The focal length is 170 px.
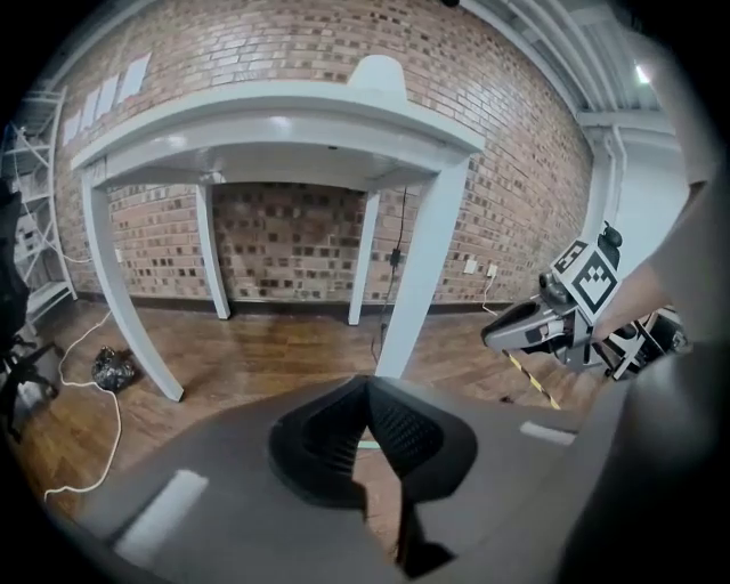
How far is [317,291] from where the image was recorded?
912 mm

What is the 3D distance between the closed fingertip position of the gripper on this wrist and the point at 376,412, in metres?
0.03

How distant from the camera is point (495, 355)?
0.83 m

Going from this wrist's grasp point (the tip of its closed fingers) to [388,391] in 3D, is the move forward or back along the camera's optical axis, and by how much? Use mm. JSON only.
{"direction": "back", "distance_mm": 26}

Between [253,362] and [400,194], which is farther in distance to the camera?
[400,194]

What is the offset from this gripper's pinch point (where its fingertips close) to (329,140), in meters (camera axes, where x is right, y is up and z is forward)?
(-0.055, 0.253, 0.074)

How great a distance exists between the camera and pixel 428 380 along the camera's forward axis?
2.179ft

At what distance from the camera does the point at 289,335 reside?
0.79m

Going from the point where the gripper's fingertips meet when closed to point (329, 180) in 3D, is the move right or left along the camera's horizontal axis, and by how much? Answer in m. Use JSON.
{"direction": "left", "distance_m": 0.149}

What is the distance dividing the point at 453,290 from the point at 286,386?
112.6cm

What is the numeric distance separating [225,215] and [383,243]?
2.580ft

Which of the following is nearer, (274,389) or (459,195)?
(459,195)

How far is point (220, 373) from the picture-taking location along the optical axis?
1.713 feet

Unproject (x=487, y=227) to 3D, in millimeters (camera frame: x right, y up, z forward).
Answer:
(811, 415, 956)

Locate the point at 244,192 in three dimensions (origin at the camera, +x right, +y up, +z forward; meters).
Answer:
(-0.530, 0.435, 0.609)

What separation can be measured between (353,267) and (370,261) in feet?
0.31

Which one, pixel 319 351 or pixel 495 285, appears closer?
pixel 319 351

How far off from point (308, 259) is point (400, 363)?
2.135ft

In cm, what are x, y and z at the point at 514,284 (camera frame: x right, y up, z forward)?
(138.6, 5.3, 128.8)

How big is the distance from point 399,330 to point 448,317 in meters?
0.96

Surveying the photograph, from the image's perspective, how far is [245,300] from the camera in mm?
834

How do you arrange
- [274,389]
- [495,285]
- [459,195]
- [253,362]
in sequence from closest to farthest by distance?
1. [459,195]
2. [274,389]
3. [253,362]
4. [495,285]

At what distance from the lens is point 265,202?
2.145ft

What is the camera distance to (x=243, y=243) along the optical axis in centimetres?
70.8

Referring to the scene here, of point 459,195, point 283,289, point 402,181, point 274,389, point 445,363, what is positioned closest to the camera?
point 459,195

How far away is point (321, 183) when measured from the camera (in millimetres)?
613

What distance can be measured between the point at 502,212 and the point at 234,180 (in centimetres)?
152.8
